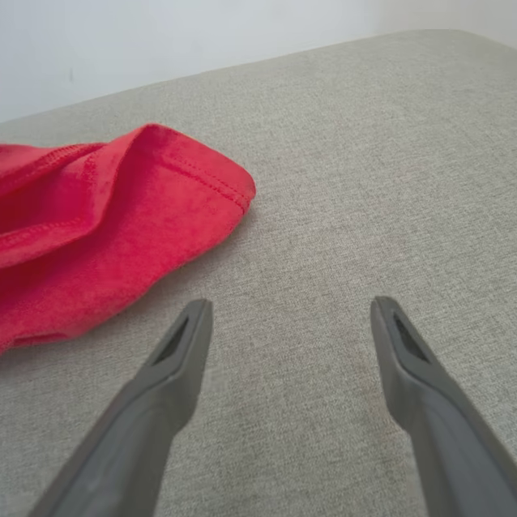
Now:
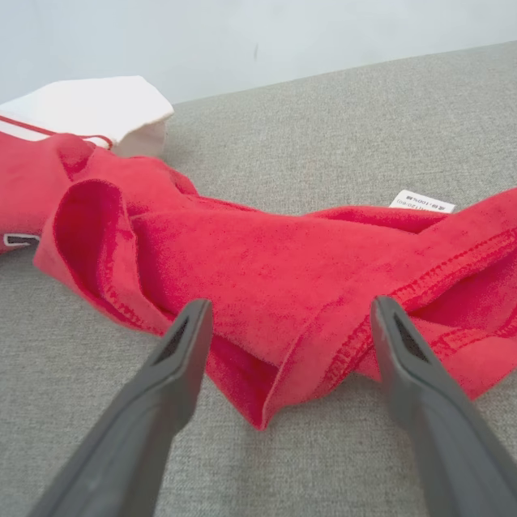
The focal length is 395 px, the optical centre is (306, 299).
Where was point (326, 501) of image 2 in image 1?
[77, 420]
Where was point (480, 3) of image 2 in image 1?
[272, 21]
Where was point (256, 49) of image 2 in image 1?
[70, 69]
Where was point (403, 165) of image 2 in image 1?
hidden
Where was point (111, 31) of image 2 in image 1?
out of view
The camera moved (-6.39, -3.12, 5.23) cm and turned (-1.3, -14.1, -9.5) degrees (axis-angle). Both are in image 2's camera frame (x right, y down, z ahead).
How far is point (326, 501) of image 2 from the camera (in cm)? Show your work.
In image 1: (77, 420)
Lens distortion: small
Without the rotation = (77, 420) rotated by (1.3, 14.1, 9.5) degrees = (180, 371)
Disparity in x = 180 − 326 = -146 px
Pixels from centre = 180 − 306 = -126 px
Depth = (focal length × move right − pixels from centre × move ahead) / disparity = (395 × (-6.39) − (-126) × 5.23) / (-146) = (-2524.05 − (-658.98)) / (-146) = -1865.07 / (-146) = 12.8 cm
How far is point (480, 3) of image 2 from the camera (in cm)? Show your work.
In image 1: (272, 21)
Lens distortion: too large to triangulate
Depth ≈ 48.0 cm
